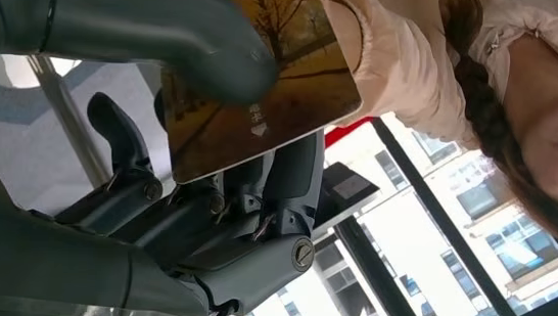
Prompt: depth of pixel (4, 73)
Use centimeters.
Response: The camera is 155.2 centimeters from pixel (4, 73).

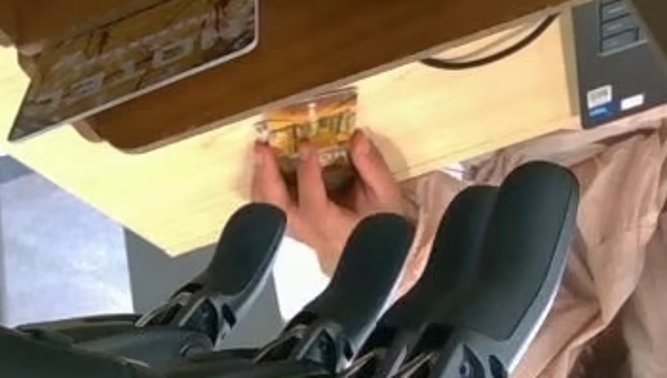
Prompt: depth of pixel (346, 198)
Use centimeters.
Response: The camera is 52.3 centimeters from pixel (346, 198).

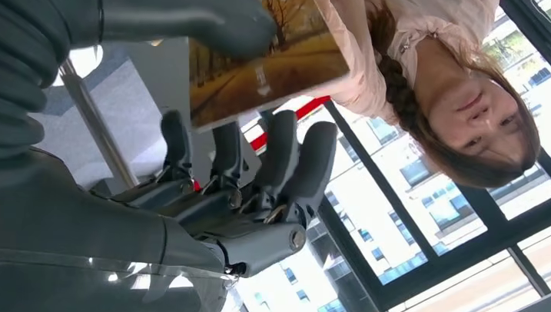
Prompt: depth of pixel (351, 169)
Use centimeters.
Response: The camera is 392.1 centimeters from pixel (351, 169).

